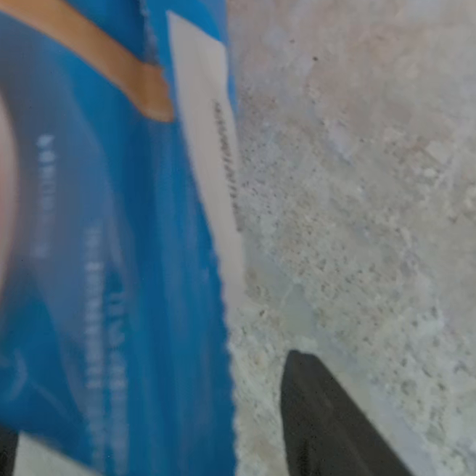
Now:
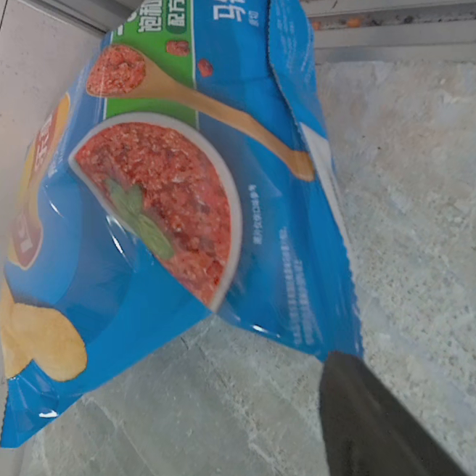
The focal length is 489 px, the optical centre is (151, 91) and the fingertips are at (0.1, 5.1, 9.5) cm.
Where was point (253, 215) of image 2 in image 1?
[40, 199]
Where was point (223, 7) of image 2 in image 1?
out of view
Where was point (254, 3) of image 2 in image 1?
out of view
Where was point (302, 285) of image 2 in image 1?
[119, 346]
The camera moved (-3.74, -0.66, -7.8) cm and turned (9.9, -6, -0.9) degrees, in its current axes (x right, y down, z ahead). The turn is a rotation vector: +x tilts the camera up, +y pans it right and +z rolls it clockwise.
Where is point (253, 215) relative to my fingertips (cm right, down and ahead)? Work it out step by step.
Same point in image 1: (40, 199)
Lens distortion: small
Without the rotation = (40, 199) rotated by (-9.9, 6, 0.9) degrees = (86, 288)
Disparity in x = 86 - 253 = -167 px
Pixels from centre = 86 - 151 = -65 px
Depth = (focal length * move right - pixels from centre * move ahead) / disparity = (489 * (-3.74) - (-65) * (-7.8)) / (-167) = (-1828.86 - 507) / (-167) = -2335.86 / (-167) = 14.0 cm
Right of the camera ≈ 2.9 cm
Down from the camera ≈ 3.3 cm
Offset = (right, down, depth) - fingertips = (2.9, 3.3, 14.0) - (0.1, 5.1, 9.5) = (2.8, -1.8, 4.5) cm
Would closing now pinch that exact spot? no
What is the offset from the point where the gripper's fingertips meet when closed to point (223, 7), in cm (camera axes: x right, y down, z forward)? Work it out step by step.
Same point in image 1: out of view, so can't triangulate
Estimated depth ≈ 18.0 cm
Right of the camera ≈ 2.6 cm
Down from the camera ≈ -2.9 cm
Offset = (right, down, depth) - fingertips = (2.6, -2.9, 18.0) - (0.1, 5.1, 9.5) = (2.5, -8.0, 8.5) cm
Would closing now pinch that exact spot? no
